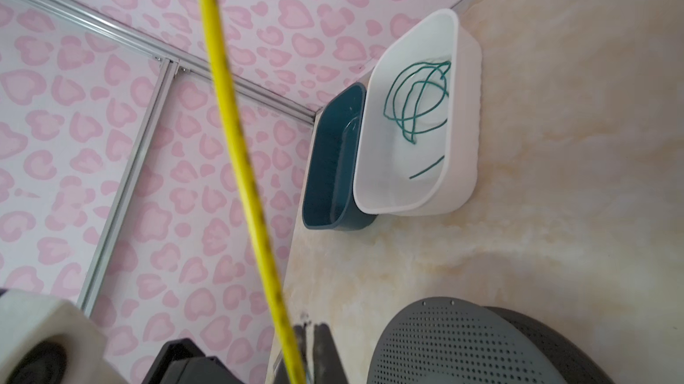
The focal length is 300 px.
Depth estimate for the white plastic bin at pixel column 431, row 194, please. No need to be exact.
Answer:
12 inches
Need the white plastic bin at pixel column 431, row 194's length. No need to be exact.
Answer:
10 inches
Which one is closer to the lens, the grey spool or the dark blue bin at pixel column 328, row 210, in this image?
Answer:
the grey spool
